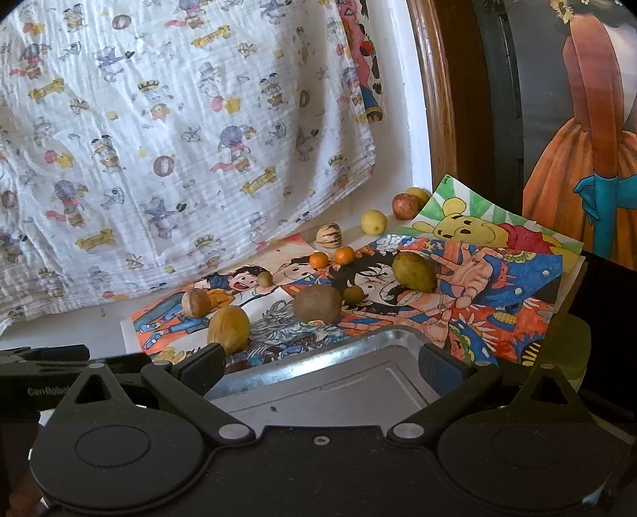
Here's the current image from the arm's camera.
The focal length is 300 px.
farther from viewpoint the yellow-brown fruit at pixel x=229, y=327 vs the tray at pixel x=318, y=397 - the yellow-brown fruit
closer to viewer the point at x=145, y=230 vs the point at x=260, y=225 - the point at x=145, y=230
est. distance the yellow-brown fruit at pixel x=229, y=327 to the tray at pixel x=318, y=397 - 14.6 centimeters
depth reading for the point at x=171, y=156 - 41.2 centimeters
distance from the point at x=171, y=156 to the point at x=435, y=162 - 59.5 centimeters
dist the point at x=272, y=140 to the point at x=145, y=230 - 27.2 centimeters
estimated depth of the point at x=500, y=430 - 5.0 centimeters
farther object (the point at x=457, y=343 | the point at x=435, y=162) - the point at x=435, y=162
